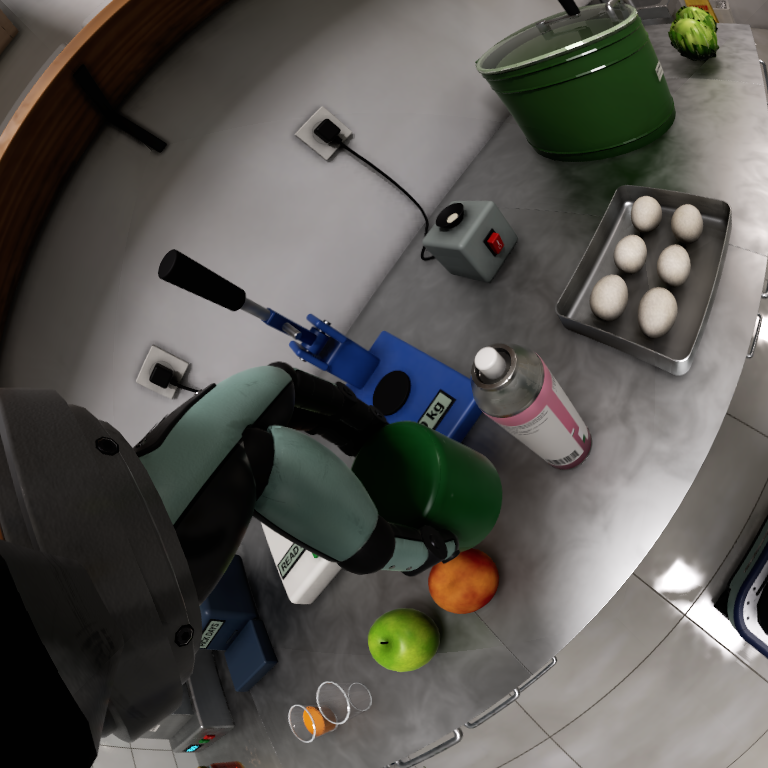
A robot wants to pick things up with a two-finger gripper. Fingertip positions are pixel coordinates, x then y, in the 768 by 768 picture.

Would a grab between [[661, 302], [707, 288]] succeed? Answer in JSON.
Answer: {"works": false, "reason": "slips"}

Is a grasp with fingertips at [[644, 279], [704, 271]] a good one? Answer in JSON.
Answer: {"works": true}

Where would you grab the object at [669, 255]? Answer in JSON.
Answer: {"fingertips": [[649, 275], [698, 274]]}

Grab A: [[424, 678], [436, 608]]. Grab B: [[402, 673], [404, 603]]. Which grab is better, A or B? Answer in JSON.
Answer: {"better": "B", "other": "slips"}

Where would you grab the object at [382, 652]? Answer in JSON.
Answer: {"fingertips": [[399, 602], [415, 677]]}

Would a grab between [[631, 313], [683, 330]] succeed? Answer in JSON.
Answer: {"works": true}

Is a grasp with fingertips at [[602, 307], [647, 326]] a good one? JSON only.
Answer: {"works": false, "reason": "finger_hits_object"}

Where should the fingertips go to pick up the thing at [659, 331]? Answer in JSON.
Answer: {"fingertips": [[634, 310], [682, 332]]}

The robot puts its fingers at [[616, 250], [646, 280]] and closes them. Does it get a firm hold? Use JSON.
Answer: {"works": true}

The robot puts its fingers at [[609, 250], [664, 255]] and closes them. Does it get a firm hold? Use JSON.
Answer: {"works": true}

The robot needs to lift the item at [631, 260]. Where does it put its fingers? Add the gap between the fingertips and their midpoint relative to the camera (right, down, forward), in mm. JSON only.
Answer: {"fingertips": [[612, 270], [652, 253]], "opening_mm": 61, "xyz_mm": [299, -147, 322]}

